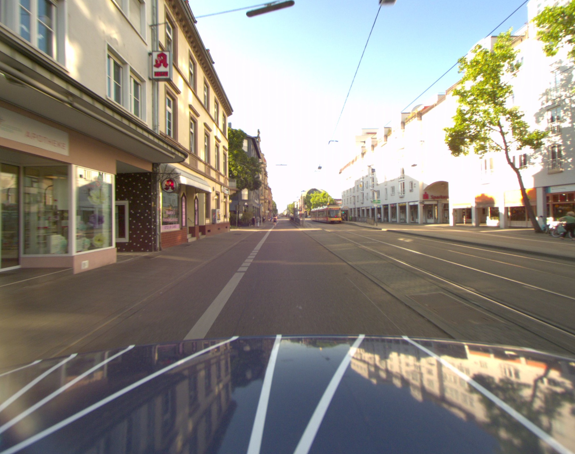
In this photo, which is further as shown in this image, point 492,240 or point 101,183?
point 492,240

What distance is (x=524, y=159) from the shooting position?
2321 centimetres

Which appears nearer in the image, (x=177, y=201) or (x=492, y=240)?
(x=177, y=201)

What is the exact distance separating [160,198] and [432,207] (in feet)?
140

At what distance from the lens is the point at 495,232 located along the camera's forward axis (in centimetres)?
2299

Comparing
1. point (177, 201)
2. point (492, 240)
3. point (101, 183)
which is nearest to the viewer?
point (101, 183)

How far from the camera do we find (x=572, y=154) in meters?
17.8

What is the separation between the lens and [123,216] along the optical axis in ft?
30.6

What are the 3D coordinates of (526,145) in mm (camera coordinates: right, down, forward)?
(16284, -5596, 17077)

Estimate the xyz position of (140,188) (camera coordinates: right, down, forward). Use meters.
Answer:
(-5.76, -1.51, 9.29)

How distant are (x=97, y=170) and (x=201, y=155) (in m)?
9.42

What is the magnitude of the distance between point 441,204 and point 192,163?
36.3m

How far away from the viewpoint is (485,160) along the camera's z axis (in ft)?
80.8

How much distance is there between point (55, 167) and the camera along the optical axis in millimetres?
5294

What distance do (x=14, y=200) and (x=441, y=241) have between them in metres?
18.3

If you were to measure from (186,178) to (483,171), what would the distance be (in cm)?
2805

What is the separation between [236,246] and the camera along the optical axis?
13.5m

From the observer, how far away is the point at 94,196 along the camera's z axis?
674 centimetres

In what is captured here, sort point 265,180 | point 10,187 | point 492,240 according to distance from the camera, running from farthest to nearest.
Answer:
point 265,180, point 492,240, point 10,187

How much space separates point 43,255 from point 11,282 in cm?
127

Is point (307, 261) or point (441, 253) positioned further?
point (441, 253)

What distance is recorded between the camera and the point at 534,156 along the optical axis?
20238mm

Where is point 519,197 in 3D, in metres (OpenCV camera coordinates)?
(19.93, -2.59, 21.79)
